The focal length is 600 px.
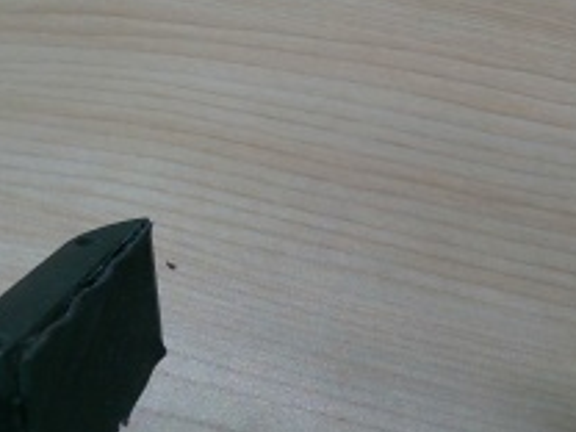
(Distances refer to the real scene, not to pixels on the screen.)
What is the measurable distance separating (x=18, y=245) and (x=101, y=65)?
65 mm

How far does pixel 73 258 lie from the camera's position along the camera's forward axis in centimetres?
8.3

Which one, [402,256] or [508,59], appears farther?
[508,59]

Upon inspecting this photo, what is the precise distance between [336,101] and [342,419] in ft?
0.294

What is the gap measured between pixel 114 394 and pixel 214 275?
0.201 ft

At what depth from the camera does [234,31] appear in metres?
0.195

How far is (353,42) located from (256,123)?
0.042 m

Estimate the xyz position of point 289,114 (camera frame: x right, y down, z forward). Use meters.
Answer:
(0.001, -0.029, 0.171)

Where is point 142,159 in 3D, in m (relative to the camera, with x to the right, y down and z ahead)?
(-0.039, -0.016, 0.169)

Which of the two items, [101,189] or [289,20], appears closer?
[101,189]

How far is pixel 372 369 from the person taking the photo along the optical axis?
4.94 inches

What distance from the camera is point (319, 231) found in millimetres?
147

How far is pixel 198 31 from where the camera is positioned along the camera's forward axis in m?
0.197

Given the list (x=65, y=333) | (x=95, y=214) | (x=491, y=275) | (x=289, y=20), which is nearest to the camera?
(x=65, y=333)

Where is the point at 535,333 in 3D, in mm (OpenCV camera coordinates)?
(53, 25, 124)

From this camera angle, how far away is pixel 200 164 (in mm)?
165

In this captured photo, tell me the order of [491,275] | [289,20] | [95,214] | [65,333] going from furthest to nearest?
[289,20], [95,214], [491,275], [65,333]

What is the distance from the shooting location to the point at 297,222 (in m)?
0.150

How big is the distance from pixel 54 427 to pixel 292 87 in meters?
0.127

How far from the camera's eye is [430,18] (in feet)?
0.612

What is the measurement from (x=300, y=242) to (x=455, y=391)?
0.050m

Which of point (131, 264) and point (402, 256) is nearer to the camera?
point (131, 264)

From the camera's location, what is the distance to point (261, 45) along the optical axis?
18.9 centimetres
